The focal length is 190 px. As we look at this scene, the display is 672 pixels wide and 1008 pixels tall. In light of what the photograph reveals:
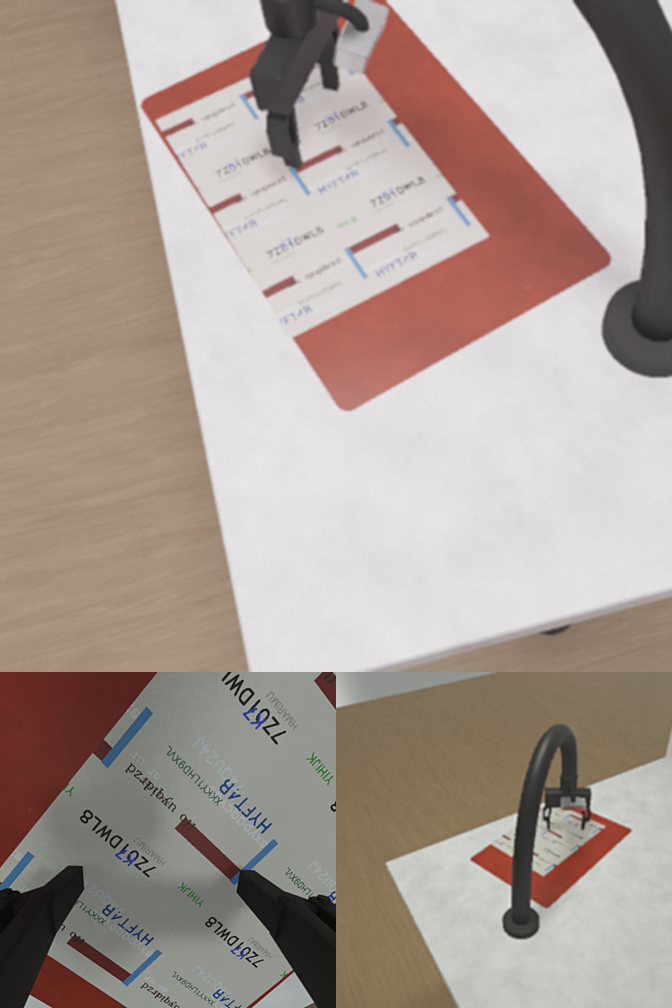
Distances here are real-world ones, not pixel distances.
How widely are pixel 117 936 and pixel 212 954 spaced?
0.236ft

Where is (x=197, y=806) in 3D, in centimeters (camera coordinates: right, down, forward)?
(1.8, -2.1, 12.2)

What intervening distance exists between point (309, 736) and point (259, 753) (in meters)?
0.03

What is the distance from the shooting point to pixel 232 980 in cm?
15.5

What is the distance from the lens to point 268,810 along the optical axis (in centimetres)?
12.8

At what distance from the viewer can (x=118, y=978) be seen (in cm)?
14.4

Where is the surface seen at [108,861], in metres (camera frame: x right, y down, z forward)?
(-0.039, 0.014, 0.123)

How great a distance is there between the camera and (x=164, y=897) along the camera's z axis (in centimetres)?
13.3

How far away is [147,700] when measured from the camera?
0.347 ft

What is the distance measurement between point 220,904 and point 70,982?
12.6 cm

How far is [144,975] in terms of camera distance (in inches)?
5.73

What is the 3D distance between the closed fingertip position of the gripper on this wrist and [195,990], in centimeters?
10.2

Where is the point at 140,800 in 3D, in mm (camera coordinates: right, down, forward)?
(-17, -24, 117)

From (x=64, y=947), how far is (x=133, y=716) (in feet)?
0.52

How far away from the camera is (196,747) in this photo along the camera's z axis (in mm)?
114

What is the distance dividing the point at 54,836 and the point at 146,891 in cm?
6.9

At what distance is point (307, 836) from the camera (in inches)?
5.30

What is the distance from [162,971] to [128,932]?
0.04 m

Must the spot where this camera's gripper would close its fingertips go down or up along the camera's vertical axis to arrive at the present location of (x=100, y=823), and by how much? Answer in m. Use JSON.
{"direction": "up", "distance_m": 0.035}

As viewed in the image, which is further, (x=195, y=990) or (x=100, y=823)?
(x=195, y=990)

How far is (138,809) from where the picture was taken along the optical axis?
11.8 cm
